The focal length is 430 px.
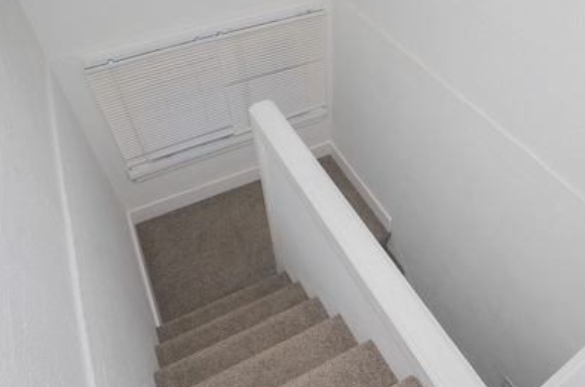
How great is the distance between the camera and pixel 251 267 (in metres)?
2.75

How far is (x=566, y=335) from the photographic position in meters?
1.35

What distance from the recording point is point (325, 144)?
10.3ft

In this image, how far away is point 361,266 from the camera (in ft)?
3.87

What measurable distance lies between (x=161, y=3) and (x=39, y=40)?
1.74 feet

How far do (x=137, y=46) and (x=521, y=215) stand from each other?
1850mm

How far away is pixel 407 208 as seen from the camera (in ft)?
7.53

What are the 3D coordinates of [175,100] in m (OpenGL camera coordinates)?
(-0.62, 0.51, -2.36)

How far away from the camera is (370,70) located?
220cm

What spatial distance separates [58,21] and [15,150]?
3.84 ft

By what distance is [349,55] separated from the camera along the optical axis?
2.37 meters

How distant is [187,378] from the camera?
1708 millimetres

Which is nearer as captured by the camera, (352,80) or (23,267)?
(23,267)

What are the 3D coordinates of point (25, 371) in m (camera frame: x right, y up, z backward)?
(-0.39, -0.26, -0.68)

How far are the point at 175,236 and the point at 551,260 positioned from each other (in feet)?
7.42

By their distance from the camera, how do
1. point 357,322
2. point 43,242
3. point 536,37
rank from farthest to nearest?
point 357,322 > point 536,37 > point 43,242

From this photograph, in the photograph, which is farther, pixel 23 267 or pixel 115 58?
pixel 115 58

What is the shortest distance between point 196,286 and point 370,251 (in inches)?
69.0

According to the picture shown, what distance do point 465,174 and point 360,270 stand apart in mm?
751

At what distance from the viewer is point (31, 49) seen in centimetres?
167

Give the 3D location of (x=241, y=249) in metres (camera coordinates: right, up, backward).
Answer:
(-0.32, -0.36, -2.84)

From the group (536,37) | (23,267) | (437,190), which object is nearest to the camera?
(23,267)

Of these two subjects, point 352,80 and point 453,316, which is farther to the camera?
point 352,80
